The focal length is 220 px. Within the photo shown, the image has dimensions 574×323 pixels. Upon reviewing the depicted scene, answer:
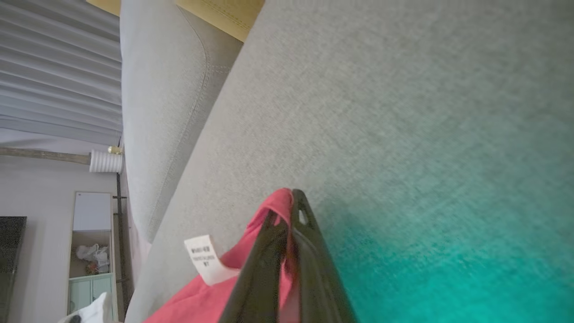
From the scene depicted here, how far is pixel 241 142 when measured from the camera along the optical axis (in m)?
0.179

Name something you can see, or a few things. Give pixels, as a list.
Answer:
- garment (202,301)

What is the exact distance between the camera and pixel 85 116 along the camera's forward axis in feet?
9.962

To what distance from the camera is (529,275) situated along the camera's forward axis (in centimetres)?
6.0

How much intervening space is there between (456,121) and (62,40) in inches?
152.17

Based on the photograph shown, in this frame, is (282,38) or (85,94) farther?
(85,94)

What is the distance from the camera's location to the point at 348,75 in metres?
0.111

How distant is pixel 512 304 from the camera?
6.2cm

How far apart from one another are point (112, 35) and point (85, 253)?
2544 millimetres

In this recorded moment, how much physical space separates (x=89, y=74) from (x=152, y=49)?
3.290 m

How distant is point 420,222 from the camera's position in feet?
0.267

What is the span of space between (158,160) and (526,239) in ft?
1.730

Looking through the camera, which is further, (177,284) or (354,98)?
(177,284)

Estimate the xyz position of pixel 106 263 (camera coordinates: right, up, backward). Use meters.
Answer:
(-1.830, -0.851, -2.180)

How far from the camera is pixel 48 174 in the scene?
2.565m

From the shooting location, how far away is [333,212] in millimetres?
108

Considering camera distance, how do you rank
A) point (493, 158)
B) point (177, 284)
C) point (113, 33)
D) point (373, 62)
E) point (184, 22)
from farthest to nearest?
point (113, 33) → point (184, 22) → point (177, 284) → point (373, 62) → point (493, 158)

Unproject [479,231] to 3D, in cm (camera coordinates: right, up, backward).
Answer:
(6.2, -1.7, -6.9)
